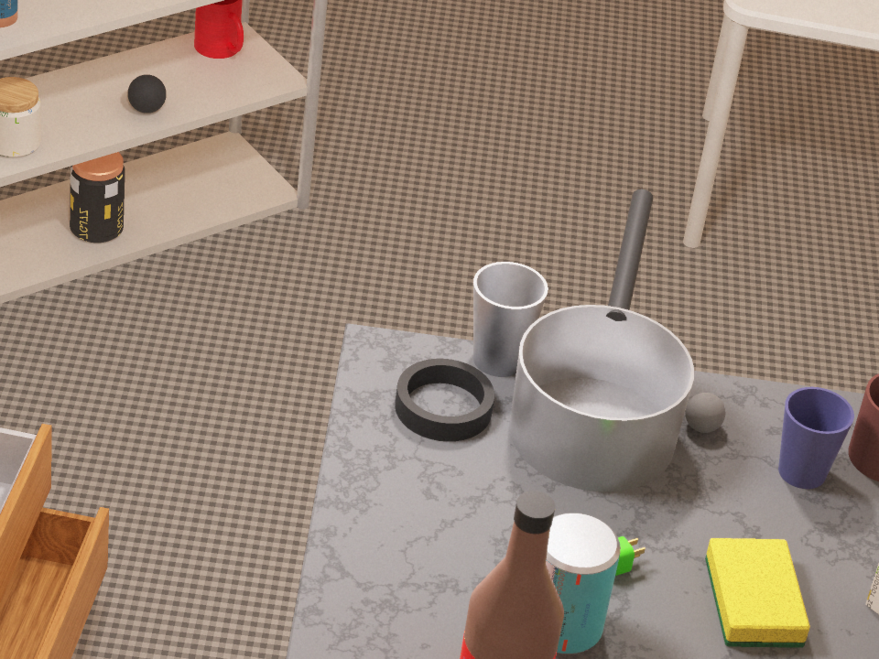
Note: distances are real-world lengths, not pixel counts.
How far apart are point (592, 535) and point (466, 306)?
5.440ft

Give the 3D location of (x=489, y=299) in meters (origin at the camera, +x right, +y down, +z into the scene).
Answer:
(0.050, -0.030, 2.387)

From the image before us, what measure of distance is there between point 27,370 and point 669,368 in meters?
1.42

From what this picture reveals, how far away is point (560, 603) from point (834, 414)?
0.53 metres

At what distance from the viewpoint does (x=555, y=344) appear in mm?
2352

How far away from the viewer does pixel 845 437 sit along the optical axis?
2.27 m

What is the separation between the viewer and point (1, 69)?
4.07m

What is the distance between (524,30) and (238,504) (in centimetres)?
137.2

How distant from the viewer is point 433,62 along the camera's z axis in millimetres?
4229

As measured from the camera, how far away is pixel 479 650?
1.88 meters

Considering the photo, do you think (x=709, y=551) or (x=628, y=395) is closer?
(x=709, y=551)

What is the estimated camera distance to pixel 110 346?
354.2 centimetres

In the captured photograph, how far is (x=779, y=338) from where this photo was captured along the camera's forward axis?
3.73 meters

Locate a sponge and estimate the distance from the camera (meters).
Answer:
(756, 593), 2.150 meters

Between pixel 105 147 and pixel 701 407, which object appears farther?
pixel 105 147

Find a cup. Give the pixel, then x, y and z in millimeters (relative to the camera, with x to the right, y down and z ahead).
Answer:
(504,314), at (63, -15, 2322)

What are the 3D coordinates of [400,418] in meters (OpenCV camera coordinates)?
(-0.038, 0.087, 2.318)

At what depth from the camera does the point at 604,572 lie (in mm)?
2044

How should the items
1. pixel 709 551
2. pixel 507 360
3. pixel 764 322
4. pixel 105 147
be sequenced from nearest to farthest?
pixel 709 551, pixel 507 360, pixel 105 147, pixel 764 322
